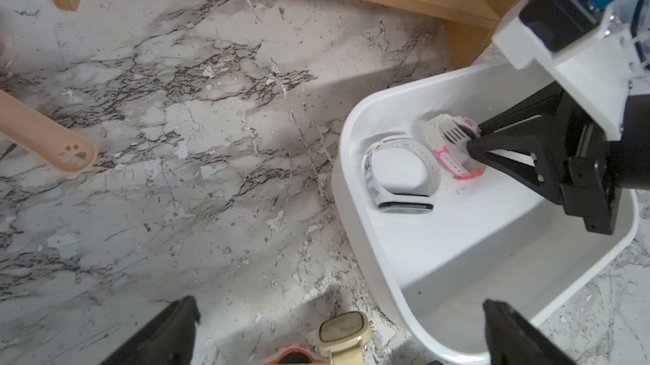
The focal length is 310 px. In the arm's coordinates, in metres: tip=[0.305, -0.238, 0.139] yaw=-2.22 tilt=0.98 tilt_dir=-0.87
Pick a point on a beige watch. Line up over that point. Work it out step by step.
Beige watch: pixel (344, 332)
Where the gripper would land: (280, 312)
Error right in the image ≈ 0.033 m
Error up in the image ≈ -0.010 m
Image right, in the arm's axes = (cos(yaw), sin(yaw)) = (cos(-2.22), sin(-2.22)) = (-0.605, -0.797)
Image up, in the arm's axes = (-sin(yaw), cos(yaw)) = (0.797, -0.605)
Move = error right · image right + error up · image up = 0.033 · (-0.605, -0.797) + (-0.010) · (0.797, -0.605) = (-0.028, -0.020) m
Target = tip + move = (0.305, -0.238) + (-0.028, -0.020) = (0.277, -0.258) m
Length of the move = √((-0.028)² + (-0.020)²) = 0.034 m
Lined up before moving (within 0.02 m)? 0.034 ≥ 0.02, so no
